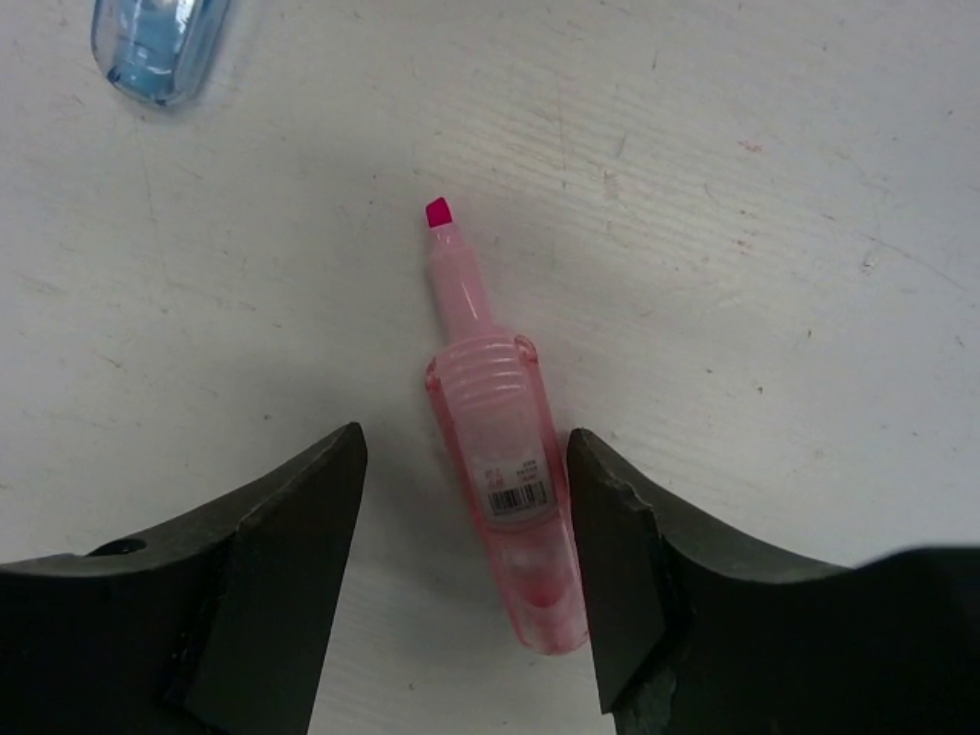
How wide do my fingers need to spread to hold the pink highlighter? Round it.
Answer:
3 cm
